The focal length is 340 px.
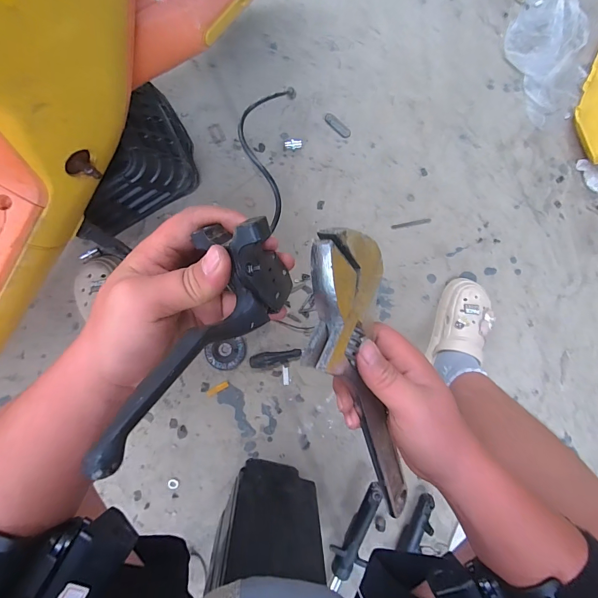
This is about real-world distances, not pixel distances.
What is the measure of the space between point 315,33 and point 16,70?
2.155ft

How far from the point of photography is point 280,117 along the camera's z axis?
74.1 centimetres

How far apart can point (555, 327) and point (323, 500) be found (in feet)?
2.212

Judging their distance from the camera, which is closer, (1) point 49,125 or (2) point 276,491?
(1) point 49,125

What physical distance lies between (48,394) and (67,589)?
0.114m

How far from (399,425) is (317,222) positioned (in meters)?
0.574

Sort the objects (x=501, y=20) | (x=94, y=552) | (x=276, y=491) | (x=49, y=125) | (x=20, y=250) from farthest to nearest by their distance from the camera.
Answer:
1. (x=501, y=20)
2. (x=276, y=491)
3. (x=20, y=250)
4. (x=49, y=125)
5. (x=94, y=552)

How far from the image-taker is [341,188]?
0.760m

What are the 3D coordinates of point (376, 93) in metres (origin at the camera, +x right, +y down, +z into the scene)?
(0.184, -0.484, 0.762)

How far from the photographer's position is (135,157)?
554mm

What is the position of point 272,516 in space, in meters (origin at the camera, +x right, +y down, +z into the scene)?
(-0.044, 0.370, 0.617)

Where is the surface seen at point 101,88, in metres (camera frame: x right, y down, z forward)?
(-0.233, -0.251, 0.396)

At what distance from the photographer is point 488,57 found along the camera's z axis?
29.58 inches

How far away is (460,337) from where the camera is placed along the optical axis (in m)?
0.718

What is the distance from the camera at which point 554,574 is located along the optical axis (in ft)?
0.760

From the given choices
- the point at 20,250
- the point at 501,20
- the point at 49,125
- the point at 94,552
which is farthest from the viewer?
the point at 501,20

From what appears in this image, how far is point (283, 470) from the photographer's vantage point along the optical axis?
73.5 cm

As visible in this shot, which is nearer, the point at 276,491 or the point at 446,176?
the point at 276,491

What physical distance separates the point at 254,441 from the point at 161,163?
1.989 ft

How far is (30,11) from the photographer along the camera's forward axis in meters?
0.278

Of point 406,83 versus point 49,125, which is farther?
point 406,83

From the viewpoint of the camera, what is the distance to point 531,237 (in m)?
0.781

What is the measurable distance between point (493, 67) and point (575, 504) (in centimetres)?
88.0
